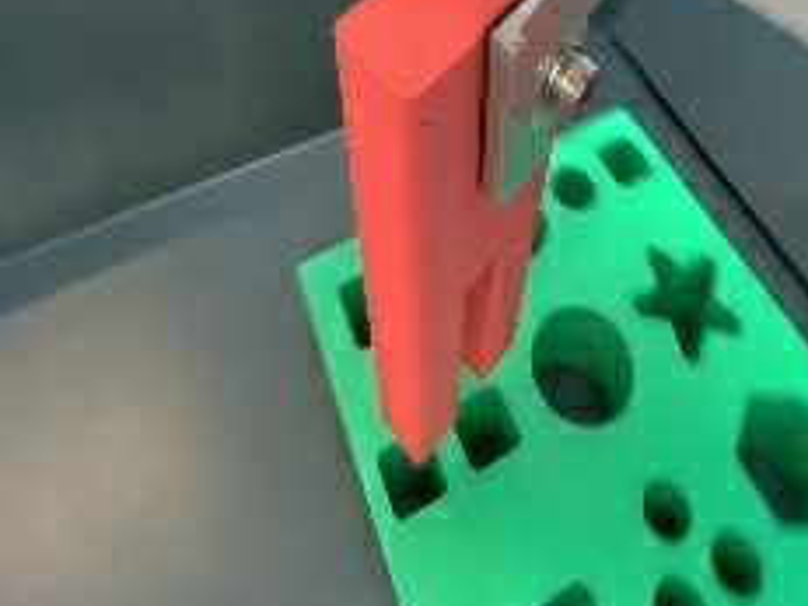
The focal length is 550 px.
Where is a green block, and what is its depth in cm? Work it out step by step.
Location: (659, 460)
Endpoints: (382, 548), (798, 340)
Size in pixels = √((798 - 382)² + (548 - 340)²) = 465 px
True size ≈ 22.8 cm
Depth = focal length × true size / size in pixels = 550 × 22.8 / 465 = 27.0 cm
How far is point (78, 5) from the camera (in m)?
0.327
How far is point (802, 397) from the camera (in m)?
0.271
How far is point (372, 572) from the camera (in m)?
0.280
